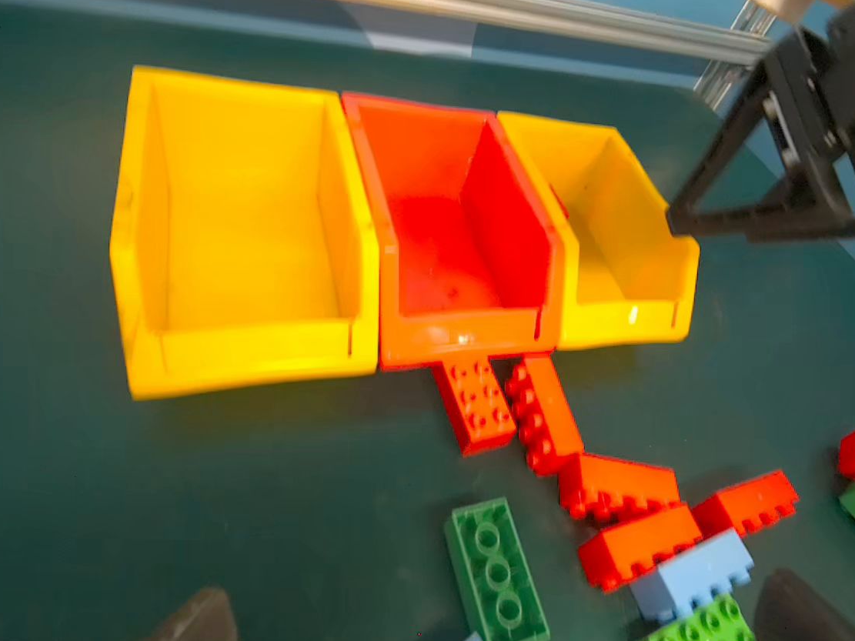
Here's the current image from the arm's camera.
(1) If some code reports x(the blue brick @ (698,574)) > x(the green brick @ (492,574)) for this photo, which way across the image, left or right, does its x-axis run?
(A) right
(B) left
Solution: (A)
(2) To touch the red lego @ (539,401) and then the blue brick @ (698,574), should the gripper travel to the left or right?
(A) right
(B) left
Solution: (A)
(3) Sweeping your gaze down the frame from its upper edge, which would you notice first, the red lego @ (539,401) or the blue brick @ (698,574)?
(A) the red lego
(B) the blue brick
Solution: (A)
(4) In a NumPy image array indexed as img[row, col] with row 0 at the top, is the row index of the red lego @ (539,401) smaller than that of the green brick @ (492,574)?
(A) yes
(B) no
Solution: (A)
